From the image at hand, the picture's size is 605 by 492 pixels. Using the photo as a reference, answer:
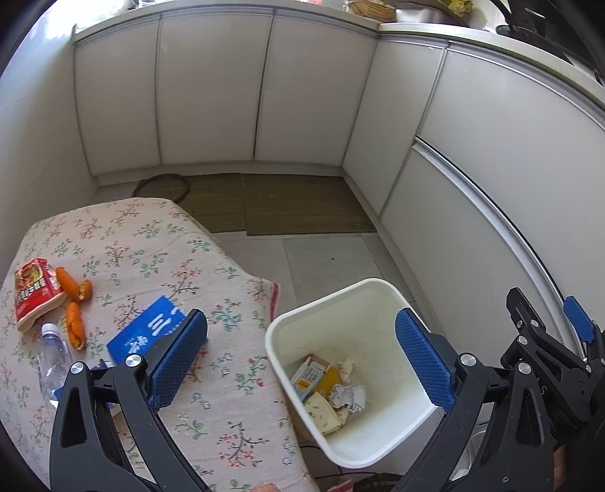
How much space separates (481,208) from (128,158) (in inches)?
47.07

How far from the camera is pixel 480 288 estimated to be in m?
0.387

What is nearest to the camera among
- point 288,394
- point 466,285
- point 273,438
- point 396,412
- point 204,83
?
point 273,438

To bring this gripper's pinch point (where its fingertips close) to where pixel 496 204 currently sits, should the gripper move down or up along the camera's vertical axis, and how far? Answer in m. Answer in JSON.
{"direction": "up", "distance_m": 0.120}

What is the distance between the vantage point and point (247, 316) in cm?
27.6

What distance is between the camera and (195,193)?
0.834 metres

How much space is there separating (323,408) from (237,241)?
534mm

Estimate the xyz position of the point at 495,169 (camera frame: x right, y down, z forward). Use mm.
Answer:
(391, -157, 330)

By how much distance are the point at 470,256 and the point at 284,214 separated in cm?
62.1

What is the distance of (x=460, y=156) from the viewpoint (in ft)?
1.359

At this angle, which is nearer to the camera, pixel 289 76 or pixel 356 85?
pixel 289 76

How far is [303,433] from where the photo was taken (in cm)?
20.6

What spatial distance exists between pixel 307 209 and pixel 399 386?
67.7 centimetres

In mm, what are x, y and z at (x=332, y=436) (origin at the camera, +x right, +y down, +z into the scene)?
(58, 371, 341)

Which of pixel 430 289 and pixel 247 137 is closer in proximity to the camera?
pixel 430 289

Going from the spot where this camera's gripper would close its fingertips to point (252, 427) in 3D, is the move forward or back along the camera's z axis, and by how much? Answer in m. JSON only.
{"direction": "forward", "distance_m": 0.054}

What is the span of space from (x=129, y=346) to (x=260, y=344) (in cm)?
15.4

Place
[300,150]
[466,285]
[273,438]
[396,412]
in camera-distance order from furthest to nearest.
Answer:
[300,150]
[466,285]
[396,412]
[273,438]

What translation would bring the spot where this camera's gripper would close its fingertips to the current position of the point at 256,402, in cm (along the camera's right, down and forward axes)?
(-4.8, 13.1, 7.5)

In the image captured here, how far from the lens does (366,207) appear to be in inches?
35.86

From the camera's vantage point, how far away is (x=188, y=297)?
277 millimetres

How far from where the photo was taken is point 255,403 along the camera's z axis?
8.06 inches

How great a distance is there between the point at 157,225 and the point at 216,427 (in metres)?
0.327

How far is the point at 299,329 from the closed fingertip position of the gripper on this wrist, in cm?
19.4

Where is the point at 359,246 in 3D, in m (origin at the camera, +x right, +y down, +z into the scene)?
(0.197, -0.004, 0.792)

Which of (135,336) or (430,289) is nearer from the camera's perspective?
(135,336)

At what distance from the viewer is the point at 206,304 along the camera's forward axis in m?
0.276
